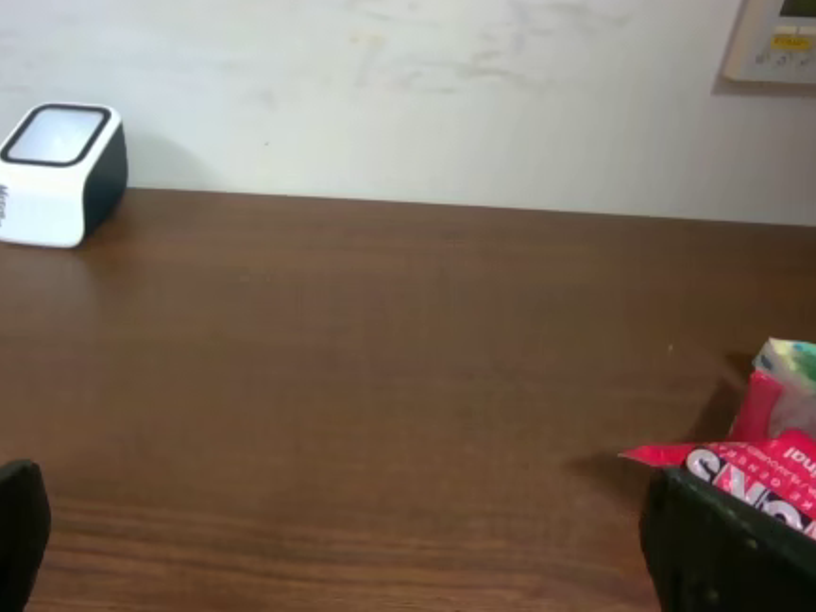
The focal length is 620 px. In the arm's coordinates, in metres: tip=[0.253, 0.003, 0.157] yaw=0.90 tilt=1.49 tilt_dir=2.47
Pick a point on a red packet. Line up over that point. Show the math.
Red packet: at (811, 480)
Where the gripper would land: below the picture
Gap right in the picture ~ 0.206 m
Gap up in the picture ~ 0.120 m
Picture right, in the arm's axes = (cos(yaw), sin(yaw)) = (cos(0.90), sin(0.90)) = (0.622, 0.783)
Picture up, in the arm's axes = (-sin(yaw), cos(yaw)) = (-0.783, 0.622)
Move = gap right * picture right + gap up * picture up = 0.206 * (0.622, 0.783) + 0.120 * (-0.783, 0.622) = (0.034, 0.236) m
Goal = tip + move = (0.253, 0.003) + (0.034, 0.236) = (0.287, 0.239) m
Distance to move = sqrt(0.034**2 + 0.236**2) = 0.238 m
Already lined up (within 0.02 m)? 0.238 >= 0.02, so no
